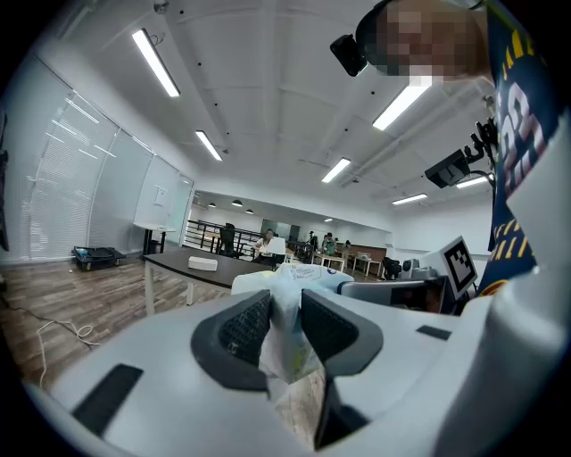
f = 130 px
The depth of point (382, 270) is 552 centimetres.
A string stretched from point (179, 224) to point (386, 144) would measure 648 centimetres.
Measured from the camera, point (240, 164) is 465 centimetres away.
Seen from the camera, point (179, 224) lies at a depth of 394 centimetres.
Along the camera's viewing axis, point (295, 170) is 488 centimetres out.
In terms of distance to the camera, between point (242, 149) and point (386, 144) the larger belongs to point (242, 149).
